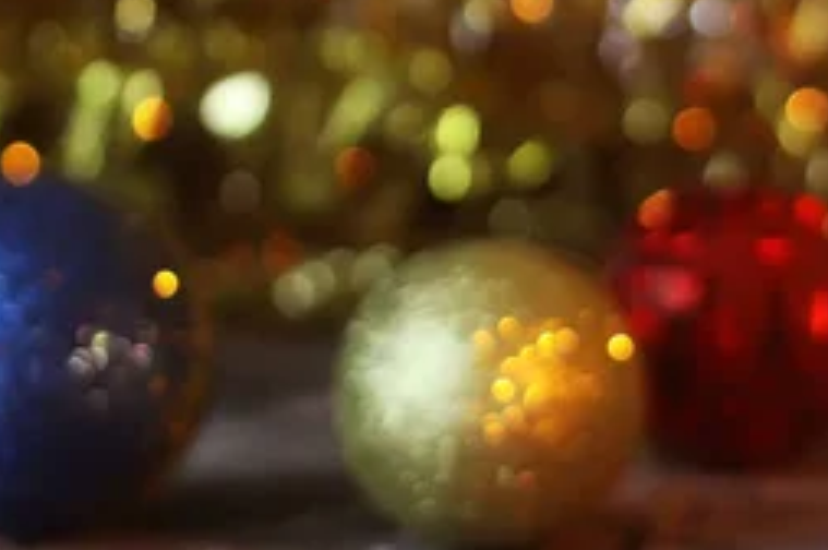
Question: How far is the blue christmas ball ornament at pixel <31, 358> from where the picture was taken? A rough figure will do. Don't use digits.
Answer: Six hundred one millimetres.

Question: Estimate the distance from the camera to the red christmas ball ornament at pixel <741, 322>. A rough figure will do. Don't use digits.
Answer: Six hundred fifty-seven millimetres.

